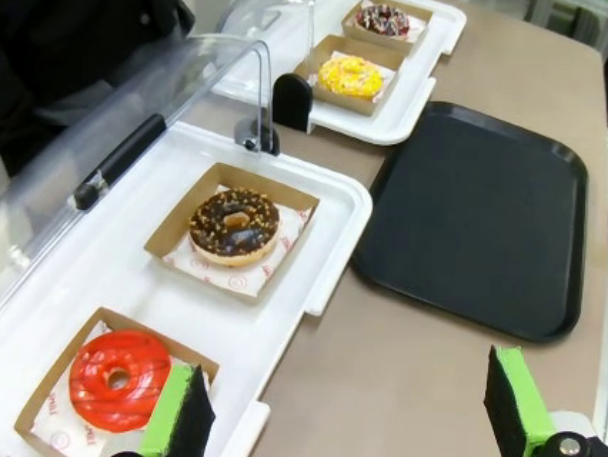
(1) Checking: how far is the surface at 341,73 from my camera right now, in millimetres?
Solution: Maybe 708 millimetres.
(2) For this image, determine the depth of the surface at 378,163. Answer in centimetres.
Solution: That's 64.5 centimetres.
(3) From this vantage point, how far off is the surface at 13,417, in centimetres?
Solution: Maybe 40.1 centimetres.
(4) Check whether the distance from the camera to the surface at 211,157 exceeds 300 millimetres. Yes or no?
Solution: Yes
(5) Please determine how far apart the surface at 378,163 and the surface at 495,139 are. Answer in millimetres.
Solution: 190 millimetres
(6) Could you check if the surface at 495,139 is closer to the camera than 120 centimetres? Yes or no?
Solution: Yes
